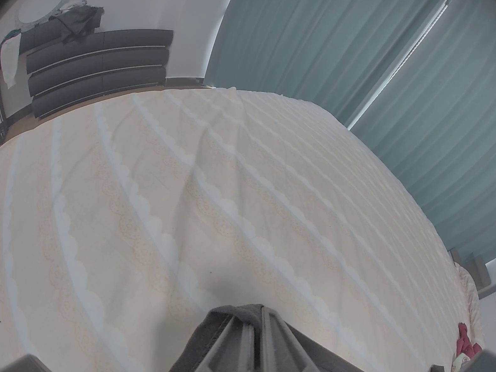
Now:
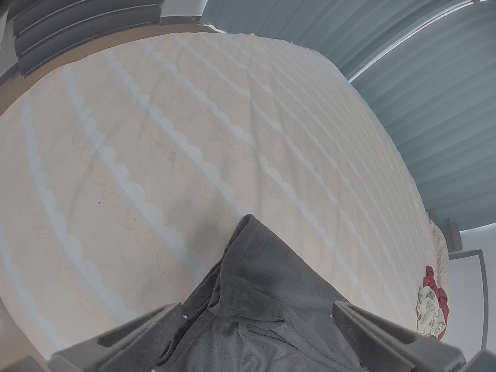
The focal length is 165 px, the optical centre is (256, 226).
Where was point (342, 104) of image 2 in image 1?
[341, 155]
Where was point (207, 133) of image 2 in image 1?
[105, 237]
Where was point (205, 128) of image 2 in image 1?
[104, 229]
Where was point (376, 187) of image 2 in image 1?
[395, 260]
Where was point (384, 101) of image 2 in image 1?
[387, 144]
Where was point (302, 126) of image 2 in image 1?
[279, 198]
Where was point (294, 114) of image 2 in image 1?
[268, 180]
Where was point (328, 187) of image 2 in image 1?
[320, 297]
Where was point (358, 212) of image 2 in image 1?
[372, 317]
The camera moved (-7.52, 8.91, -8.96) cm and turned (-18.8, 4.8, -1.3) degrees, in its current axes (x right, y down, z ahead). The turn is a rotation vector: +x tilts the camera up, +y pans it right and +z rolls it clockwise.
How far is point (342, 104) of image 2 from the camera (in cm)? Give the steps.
Same point in image 1: (341, 155)
Lens distortion: too large to triangulate
Estimated depth ≈ 45.9 cm
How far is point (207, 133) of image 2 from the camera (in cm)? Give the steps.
Same point in image 1: (105, 237)
Lens distortion: too large to triangulate
Estimated depth ≈ 18.5 cm
